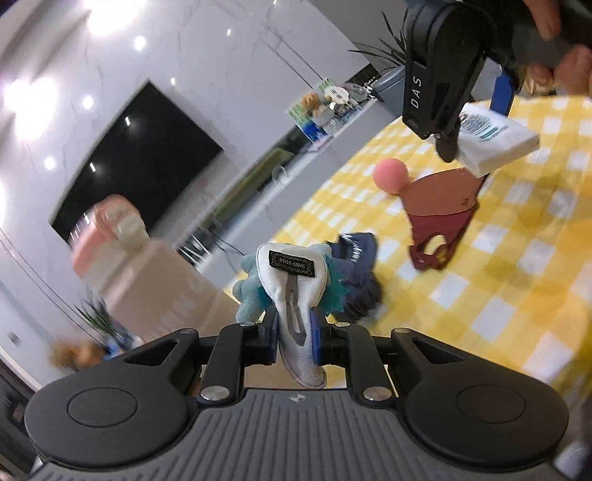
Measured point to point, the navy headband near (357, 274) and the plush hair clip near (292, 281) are 13.2 centimeters apart.
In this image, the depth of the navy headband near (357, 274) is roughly 27.4 centimeters.
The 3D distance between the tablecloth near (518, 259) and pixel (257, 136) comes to 164.8 centimeters.
